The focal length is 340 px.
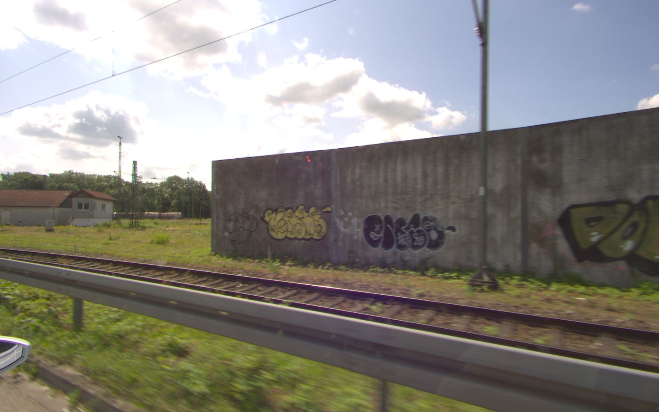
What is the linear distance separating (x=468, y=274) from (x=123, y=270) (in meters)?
10.8

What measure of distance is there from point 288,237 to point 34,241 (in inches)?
763

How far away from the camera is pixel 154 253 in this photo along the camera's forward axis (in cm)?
1528

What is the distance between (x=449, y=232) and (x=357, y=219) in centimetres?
311

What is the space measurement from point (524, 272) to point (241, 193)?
10623 mm

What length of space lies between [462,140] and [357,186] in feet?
12.1

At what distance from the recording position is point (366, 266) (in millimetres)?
11561

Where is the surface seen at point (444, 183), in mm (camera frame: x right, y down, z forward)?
(3502, -852, 10314)

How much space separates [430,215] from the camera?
1048 cm

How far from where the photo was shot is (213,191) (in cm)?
1495

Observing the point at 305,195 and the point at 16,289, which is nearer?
the point at 16,289

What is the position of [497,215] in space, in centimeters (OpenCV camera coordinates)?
(474, 9, 952)

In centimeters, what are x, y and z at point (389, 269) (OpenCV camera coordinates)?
(191, 178, 1084)

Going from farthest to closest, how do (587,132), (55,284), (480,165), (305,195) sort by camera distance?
(305,195) → (480,165) → (587,132) → (55,284)

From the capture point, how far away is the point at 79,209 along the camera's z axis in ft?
188

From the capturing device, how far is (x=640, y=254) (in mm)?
7718

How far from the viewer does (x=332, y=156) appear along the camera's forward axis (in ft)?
40.6

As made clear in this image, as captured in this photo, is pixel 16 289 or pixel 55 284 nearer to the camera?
pixel 55 284

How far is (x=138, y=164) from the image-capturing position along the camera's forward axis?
46.3 meters

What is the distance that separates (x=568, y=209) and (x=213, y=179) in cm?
1298

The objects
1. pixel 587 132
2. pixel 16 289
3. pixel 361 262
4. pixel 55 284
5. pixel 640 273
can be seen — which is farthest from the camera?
pixel 361 262

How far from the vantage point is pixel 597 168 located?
824 cm

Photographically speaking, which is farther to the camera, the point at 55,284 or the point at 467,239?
the point at 467,239
